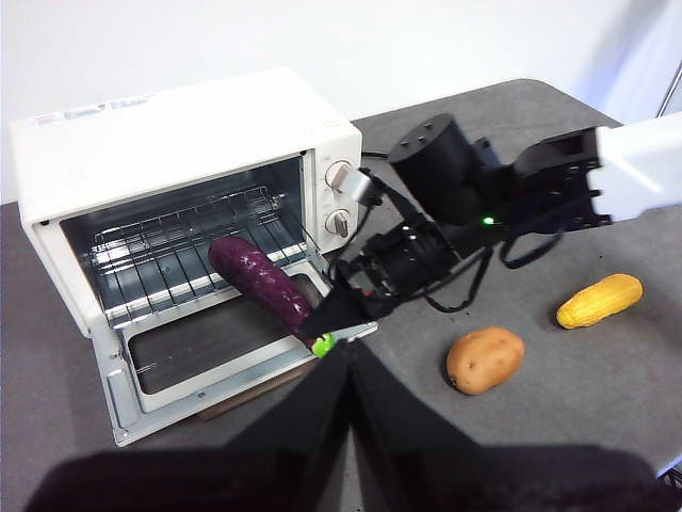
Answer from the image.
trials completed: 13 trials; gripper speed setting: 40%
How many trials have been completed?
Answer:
13 trials
If you measured straight from the table at (628,373) to the purple eggplant at (257,280) with a ruler, what would you get? (in centimeters) Answer in JSON.
Answer:
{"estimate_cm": 45.0}
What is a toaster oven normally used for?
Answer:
Toasting, baking or reheating food
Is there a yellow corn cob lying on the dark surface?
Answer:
Yes, a yellow corn cob is lying on the dark surface.
Depth to the table at (628,373), please. (in centimeters) Answer in JSON.
Answer:
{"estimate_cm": 57.8}
Please tell me the depth of pixel (146,289) as seen from the camera. (in centimeters) Answer in JSON.
Answer:
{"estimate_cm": 59.6}
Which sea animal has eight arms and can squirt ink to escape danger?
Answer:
The octopus has eight arms and can squirt ink to escape danger.
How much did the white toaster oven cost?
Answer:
The photo can't tell us what the toaster oven cost.
